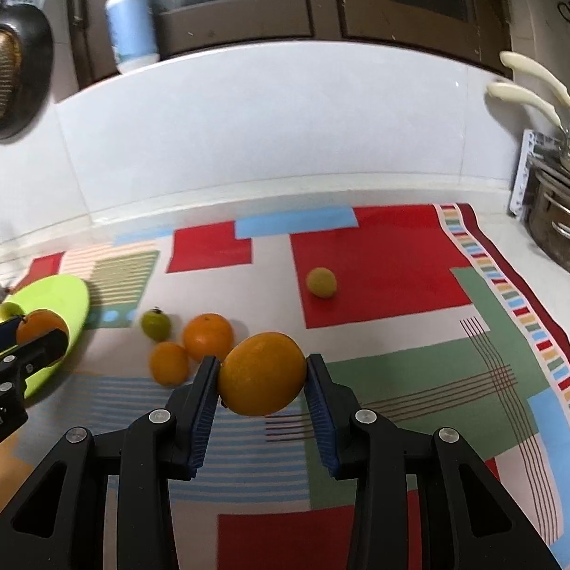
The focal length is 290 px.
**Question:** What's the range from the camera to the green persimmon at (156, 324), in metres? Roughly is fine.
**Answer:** Roughly 0.24 metres from the viewpoint.

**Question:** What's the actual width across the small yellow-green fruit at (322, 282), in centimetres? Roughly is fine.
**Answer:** 3 centimetres

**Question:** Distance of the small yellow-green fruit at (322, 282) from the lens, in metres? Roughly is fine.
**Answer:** Close to 0.26 metres.

